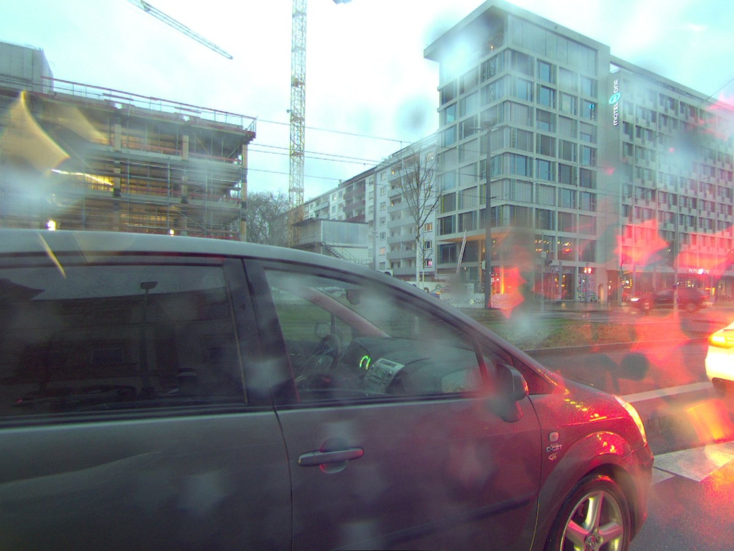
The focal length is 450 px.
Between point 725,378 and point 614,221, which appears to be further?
point 614,221

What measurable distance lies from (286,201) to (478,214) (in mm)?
27750

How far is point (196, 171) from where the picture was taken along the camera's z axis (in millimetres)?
42093

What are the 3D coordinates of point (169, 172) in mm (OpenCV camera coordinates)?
(-17553, -8767, 41058)

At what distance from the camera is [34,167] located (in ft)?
123

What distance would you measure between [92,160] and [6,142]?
6.41 m

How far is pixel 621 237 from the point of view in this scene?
205 feet

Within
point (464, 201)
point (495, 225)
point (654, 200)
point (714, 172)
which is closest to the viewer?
point (495, 225)

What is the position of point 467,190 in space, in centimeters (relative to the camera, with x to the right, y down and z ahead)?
(1365, -1111, 6096)

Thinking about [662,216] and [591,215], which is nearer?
[591,215]

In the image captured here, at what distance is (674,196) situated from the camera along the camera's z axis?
68633 mm

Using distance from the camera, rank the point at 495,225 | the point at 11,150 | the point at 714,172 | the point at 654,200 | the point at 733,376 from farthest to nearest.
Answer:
the point at 714,172, the point at 654,200, the point at 495,225, the point at 11,150, the point at 733,376

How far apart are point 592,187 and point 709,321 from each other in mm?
64175

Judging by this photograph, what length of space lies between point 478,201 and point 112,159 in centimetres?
4115

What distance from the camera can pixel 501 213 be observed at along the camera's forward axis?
55.2 metres

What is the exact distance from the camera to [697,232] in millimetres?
71501

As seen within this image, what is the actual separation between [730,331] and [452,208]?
59.3 meters

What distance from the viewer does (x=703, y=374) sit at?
18.1 ft

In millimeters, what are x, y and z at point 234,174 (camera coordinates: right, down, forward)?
(-13507, -9898, 46747)

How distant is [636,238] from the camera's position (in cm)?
6411

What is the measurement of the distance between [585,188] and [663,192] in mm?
16270

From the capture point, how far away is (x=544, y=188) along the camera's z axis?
191ft

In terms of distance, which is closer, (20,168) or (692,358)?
(692,358)
